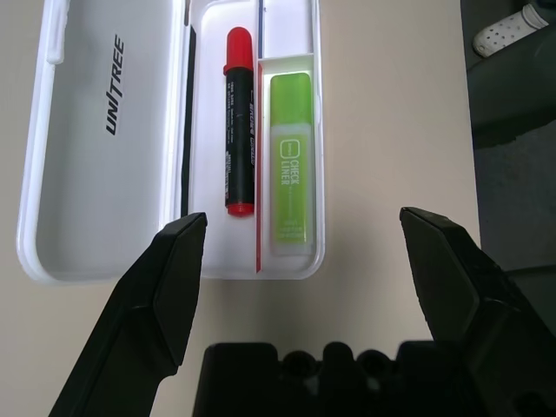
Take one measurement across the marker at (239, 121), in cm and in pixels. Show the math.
True size ~ 1.6 cm
Opposite edges: (227, 122), (254, 121)
Size in pixels = sqrt((254 - 227)**2 + (122 - 121)**2) = 27 px
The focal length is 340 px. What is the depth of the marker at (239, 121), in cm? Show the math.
Distance from the camera = focal length * true size / size in pixels = 340 * 1.6 / 27 = 20.1 cm
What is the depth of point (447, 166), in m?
0.20
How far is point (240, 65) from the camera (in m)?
0.21
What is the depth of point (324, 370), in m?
0.06
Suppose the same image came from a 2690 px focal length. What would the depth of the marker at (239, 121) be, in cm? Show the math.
Distance from the camera = focal length * true size / size in pixels = 2690 * 1.6 / 27 = 159.4 cm
